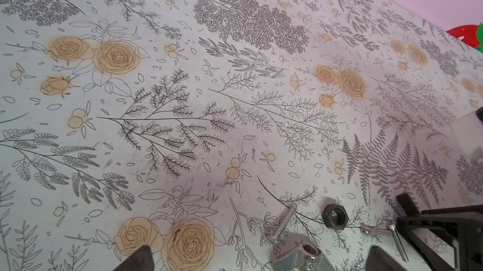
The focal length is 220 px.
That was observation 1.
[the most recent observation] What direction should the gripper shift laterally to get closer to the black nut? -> right
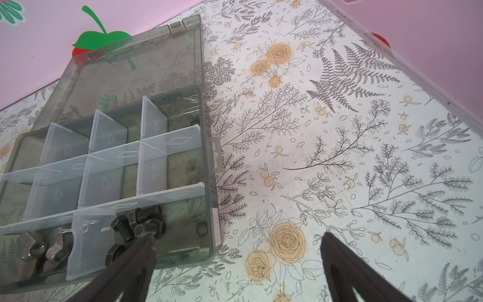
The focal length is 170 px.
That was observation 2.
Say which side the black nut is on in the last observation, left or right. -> left
